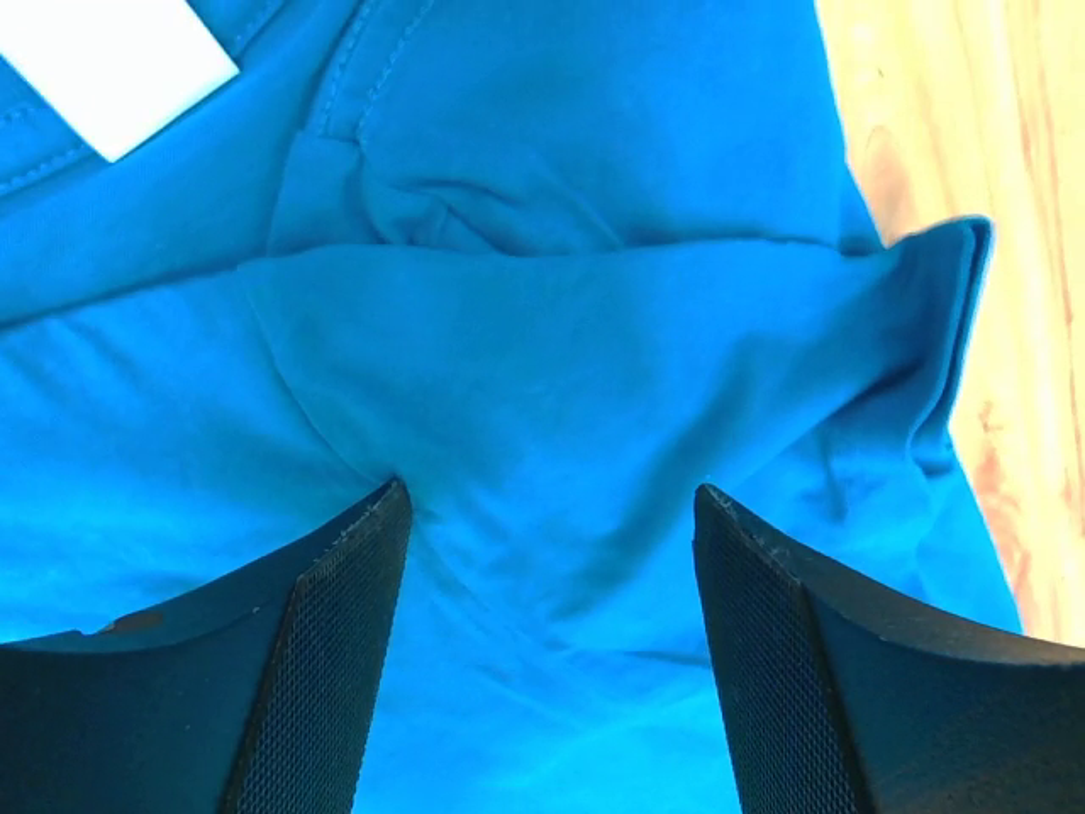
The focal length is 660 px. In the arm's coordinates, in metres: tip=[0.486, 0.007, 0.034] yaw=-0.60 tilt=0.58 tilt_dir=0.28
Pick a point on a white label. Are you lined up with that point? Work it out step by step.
White label: at (111, 60)
Where the gripper would land: (525, 471)
Error right in the picture: about -0.068 m
Error up in the picture: about 0.088 m
Picture right, in the arm's axes = (cos(yaw), sin(yaw)) = (cos(-0.60), sin(-0.60)) = (0.825, -0.565)
Picture up, in the arm's axes = (-sin(yaw), cos(yaw)) = (0.565, 0.825)
Move = error right * picture right + error up * picture up = -0.068 * (0.825, -0.565) + 0.088 * (0.565, 0.825) = (-0.006, 0.111) m
New position = tip + move = (0.486, 0.007) + (-0.006, 0.111) = (0.480, 0.118) m
Length of the move = sqrt((-0.006)^2 + 0.111^2) = 0.111 m
Lined up (within 0.02 m)? 0.111 >= 0.02, so no
